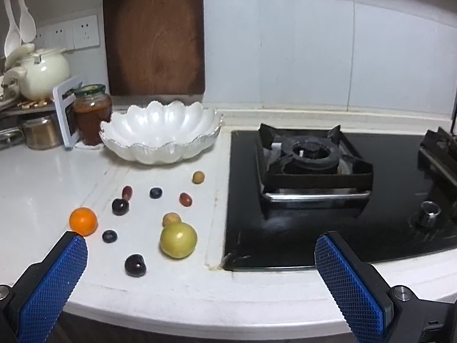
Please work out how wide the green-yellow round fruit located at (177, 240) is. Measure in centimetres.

~4.7 centimetres

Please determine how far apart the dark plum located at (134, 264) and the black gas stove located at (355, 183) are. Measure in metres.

~0.370 metres

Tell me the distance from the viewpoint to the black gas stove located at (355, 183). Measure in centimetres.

~42.1 centimetres

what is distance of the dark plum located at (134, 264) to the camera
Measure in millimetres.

~318 millimetres

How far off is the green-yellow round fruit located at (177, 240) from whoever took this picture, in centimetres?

~33.5 centimetres

